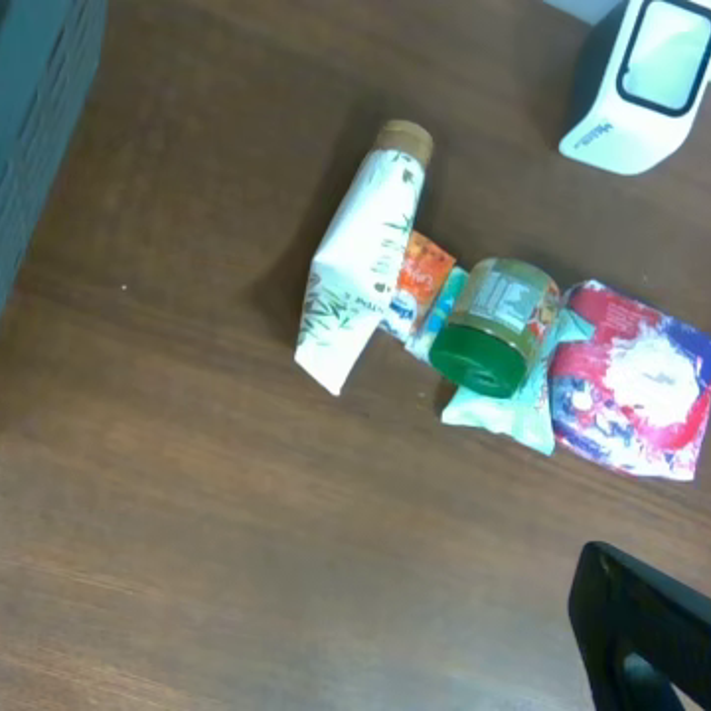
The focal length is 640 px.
Could you work out how far sideways the hand has to go to line up with the pale green packet @ 516,415? Measure in centimeters. Roughly is fine. Answer in a sentence.
=> The lateral offset of the pale green packet @ 516,415 from the gripper fingertips is 19 centimeters right.
How much farther forward along the approach axis is the pale green packet @ 516,415 than the fingertips? Measure in centimeters. Roughly is fine. Answer in a sentence.
=> Along the gripper's pointing direction, the pale green packet @ 516,415 lies ahead of the fingertips by 34 centimeters.
